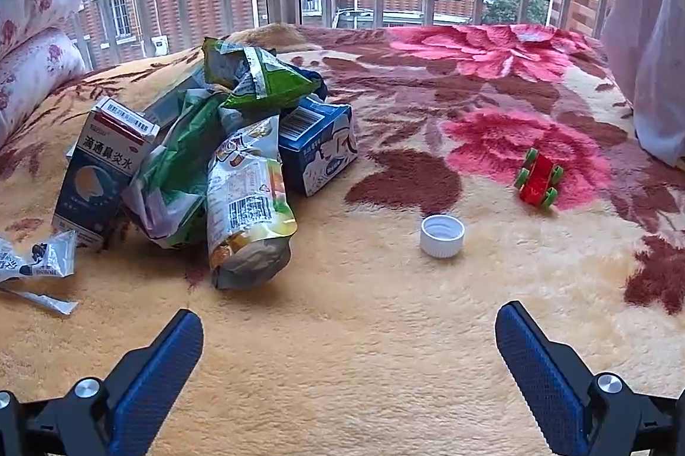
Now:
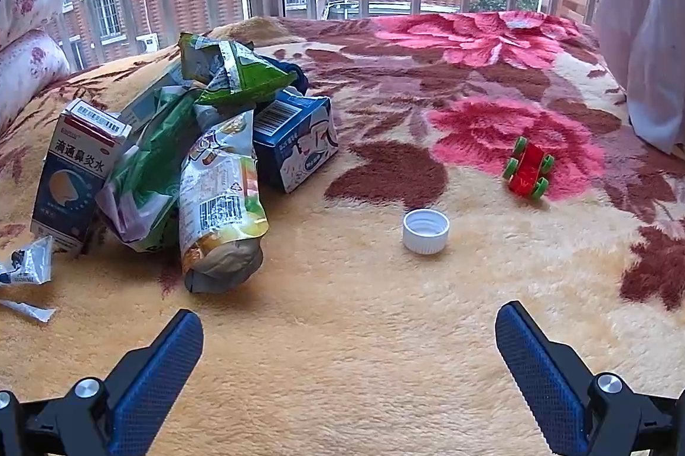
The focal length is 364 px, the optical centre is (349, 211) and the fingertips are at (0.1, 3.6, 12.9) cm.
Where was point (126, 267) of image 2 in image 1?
[150, 263]
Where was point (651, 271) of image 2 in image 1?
[653, 277]
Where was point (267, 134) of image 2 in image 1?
[292, 139]
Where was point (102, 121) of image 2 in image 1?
[131, 120]
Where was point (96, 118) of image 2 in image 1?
[126, 116]
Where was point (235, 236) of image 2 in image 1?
[264, 235]
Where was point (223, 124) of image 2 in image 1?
[249, 127]
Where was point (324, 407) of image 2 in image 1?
[349, 397]
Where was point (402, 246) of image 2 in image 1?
[419, 250]
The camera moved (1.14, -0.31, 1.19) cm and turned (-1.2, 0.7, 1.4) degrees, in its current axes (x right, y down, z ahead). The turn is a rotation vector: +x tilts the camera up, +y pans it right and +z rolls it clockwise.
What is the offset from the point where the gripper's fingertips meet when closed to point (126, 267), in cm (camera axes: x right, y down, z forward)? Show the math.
In image 1: (150, 263)
Lens distortion: too large to triangulate
Estimated depth: about 21.7 cm
Right of the camera: about -15.6 cm
Down from the camera: about 3.9 cm
From the fingertips = (right, down, depth) - fingertips = (-15.6, 3.9, 21.7) - (0.1, 3.6, 12.9) = (-15.7, 0.3, 8.8) cm
Is that point where the fingertips would close? no
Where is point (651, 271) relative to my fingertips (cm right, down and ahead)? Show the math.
In image 1: (653, 277)
Lens distortion: too large to triangulate
Estimated depth: about 19.7 cm
Right of the camera: about 22.3 cm
Down from the camera: about 4.5 cm
From the fingertips = (right, down, depth) - fingertips = (22.3, 4.5, 19.7) - (0.1, 3.6, 12.9) = (22.2, 0.9, 6.8) cm
Is that point where the fingertips would close? no
